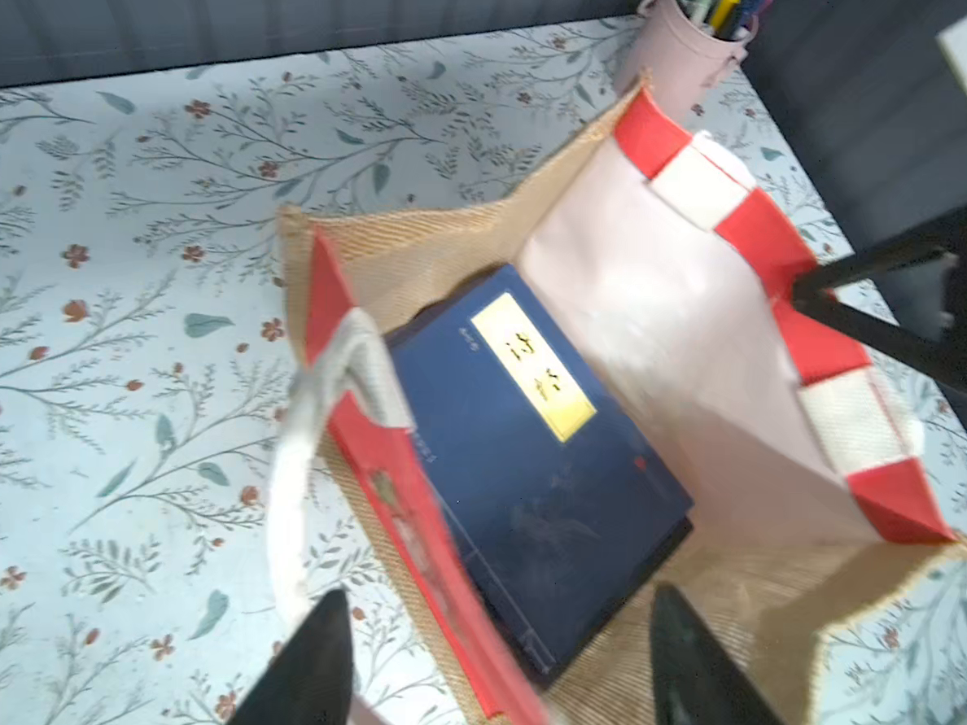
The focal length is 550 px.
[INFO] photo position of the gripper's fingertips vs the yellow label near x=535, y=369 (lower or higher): Lower.
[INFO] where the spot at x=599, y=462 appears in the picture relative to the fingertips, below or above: Above.
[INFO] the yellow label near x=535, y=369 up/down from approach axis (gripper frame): 100 mm down.
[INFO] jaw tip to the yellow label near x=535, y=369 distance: 247 mm.
